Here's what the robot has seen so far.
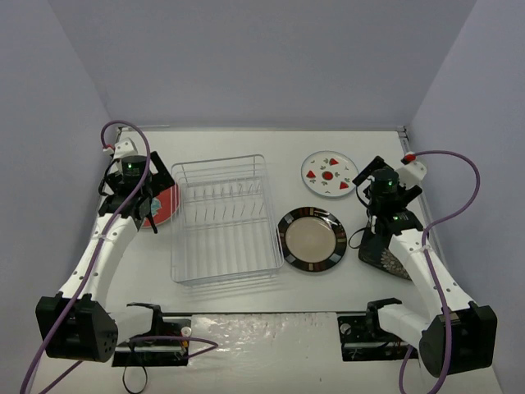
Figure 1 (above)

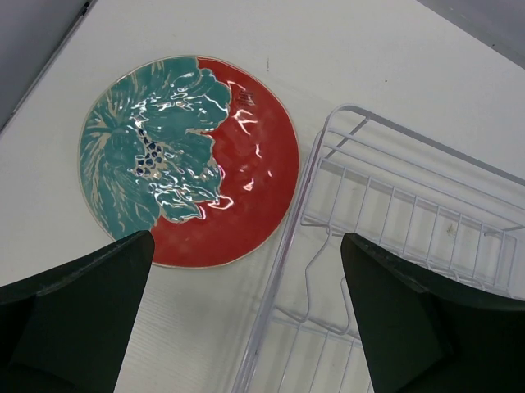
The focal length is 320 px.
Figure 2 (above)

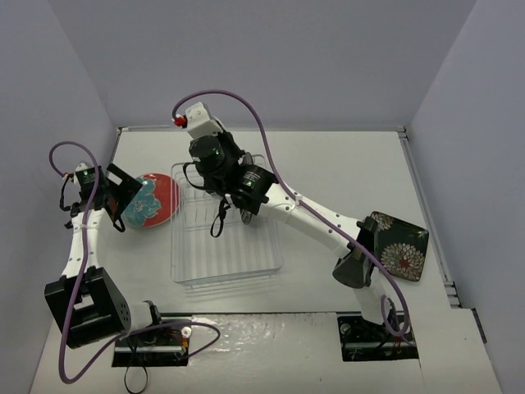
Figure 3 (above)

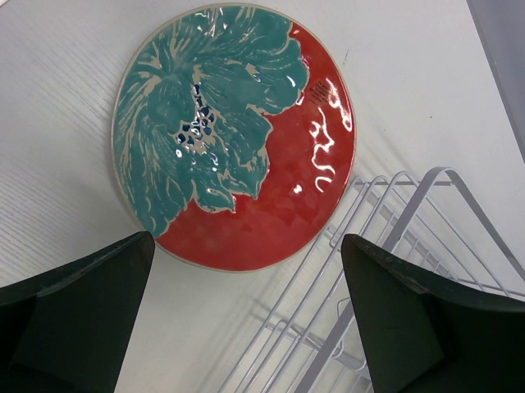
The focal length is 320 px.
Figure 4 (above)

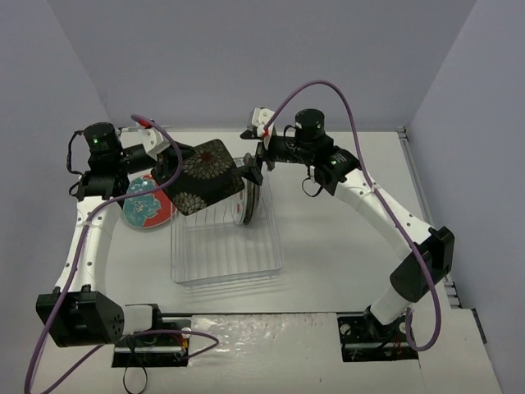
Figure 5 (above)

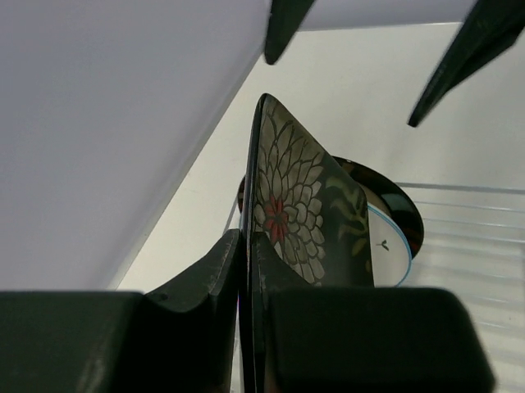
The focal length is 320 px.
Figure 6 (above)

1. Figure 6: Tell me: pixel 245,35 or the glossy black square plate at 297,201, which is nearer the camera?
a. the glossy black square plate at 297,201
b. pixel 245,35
a
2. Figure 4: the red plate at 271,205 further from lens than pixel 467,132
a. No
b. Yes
a
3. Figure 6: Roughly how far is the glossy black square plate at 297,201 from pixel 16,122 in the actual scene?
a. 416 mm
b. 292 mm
a
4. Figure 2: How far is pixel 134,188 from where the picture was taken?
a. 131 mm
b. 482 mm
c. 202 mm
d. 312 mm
d
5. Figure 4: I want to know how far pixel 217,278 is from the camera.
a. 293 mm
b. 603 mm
a
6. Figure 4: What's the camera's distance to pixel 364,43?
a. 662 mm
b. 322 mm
b
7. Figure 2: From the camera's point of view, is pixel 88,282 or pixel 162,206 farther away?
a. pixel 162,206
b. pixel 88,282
a
